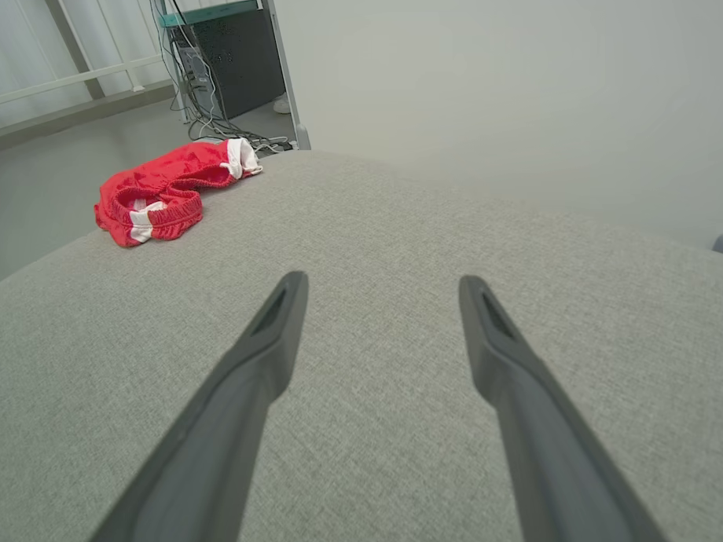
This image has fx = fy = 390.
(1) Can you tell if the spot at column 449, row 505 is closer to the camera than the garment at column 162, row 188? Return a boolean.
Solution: True
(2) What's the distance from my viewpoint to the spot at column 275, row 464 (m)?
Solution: 0.193
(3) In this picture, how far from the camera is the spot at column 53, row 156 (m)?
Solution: 2.149
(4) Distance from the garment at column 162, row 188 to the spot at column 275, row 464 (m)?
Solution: 0.376
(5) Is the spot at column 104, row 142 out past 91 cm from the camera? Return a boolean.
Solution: True
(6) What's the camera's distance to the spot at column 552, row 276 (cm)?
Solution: 26.7
